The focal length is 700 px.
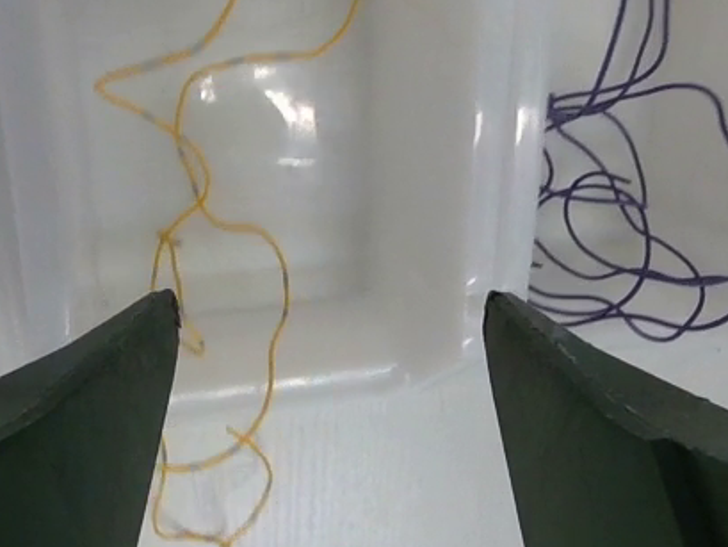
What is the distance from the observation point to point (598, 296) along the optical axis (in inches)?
11.19

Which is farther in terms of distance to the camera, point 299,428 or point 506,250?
point 299,428

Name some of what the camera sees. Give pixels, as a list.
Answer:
- tan cable (200, 205)

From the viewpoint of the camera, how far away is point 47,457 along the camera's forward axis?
0.08 meters

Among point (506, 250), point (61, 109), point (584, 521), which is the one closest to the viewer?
point (584, 521)

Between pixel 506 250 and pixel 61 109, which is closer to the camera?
pixel 506 250

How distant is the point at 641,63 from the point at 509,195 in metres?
0.12

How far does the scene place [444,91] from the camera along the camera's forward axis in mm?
186

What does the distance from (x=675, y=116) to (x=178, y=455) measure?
9.19 inches

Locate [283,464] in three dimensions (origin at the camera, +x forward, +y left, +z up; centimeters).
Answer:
(29.2, 3.3, -7.8)

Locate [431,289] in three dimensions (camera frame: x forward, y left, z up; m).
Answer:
(0.210, -0.020, -0.005)

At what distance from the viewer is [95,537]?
100mm

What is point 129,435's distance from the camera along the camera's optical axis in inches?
4.45

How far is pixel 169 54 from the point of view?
8.55 inches

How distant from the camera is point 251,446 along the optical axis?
28.3 cm

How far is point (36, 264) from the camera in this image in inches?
9.06

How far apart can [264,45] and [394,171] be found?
0.06m

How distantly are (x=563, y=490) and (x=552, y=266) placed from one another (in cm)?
19.8
